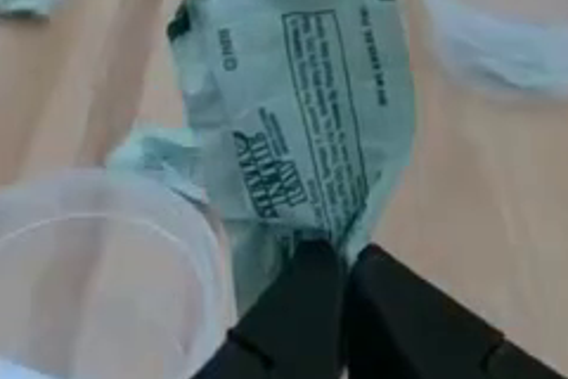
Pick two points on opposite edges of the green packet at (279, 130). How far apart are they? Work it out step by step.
Physical size ≈ 3.0 cm
Endpoints: (198, 148), (413, 101)
Apparent size = √((413 - 198)² + (148 - 101)²) = 220 px
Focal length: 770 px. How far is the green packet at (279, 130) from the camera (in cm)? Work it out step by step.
Distance = focal length × physical size / apparent size = 770 × 3.0 / 220 = 10.5 cm
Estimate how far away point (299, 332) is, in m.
0.076
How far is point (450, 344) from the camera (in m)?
0.073
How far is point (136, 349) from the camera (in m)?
0.278
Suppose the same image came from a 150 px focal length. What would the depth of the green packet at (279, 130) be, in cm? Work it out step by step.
Distance = focal length × physical size / apparent size = 150 × 3.0 / 220 = 2.0 cm
